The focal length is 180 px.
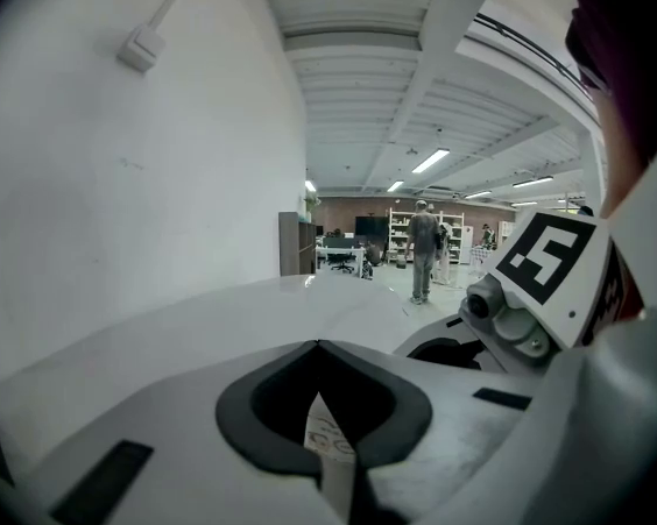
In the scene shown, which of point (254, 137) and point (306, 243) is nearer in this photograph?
point (254, 137)

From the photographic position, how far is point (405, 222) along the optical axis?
4.026 m

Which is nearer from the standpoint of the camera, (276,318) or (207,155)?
(276,318)

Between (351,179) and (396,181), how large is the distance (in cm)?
105.5

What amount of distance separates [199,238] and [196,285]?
0.138 metres

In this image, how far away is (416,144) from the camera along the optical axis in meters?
2.489

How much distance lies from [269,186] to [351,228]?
3263 millimetres

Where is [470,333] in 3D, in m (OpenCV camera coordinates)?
(0.107, 0.054, 0.109)

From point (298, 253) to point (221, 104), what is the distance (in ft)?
2.919

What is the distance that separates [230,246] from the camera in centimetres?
58.6

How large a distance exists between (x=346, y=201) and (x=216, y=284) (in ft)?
12.516

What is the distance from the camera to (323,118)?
198.3cm

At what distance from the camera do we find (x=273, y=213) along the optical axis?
98.9 centimetres

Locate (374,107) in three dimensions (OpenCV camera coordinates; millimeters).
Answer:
(615, -1958, 1759)

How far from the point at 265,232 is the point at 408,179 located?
158.26 inches

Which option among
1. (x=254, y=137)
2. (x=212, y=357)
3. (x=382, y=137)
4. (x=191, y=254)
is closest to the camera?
(x=212, y=357)

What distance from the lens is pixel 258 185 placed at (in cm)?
76.9

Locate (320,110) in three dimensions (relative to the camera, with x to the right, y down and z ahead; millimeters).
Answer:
(-71, -1959, 1815)

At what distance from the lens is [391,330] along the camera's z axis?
294 mm

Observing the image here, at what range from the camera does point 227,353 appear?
8.28 inches

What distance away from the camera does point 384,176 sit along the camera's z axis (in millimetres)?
3728

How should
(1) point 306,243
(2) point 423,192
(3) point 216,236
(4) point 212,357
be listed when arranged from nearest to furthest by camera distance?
1. (4) point 212,357
2. (3) point 216,236
3. (1) point 306,243
4. (2) point 423,192

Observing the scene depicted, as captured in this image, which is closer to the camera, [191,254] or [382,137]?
[191,254]
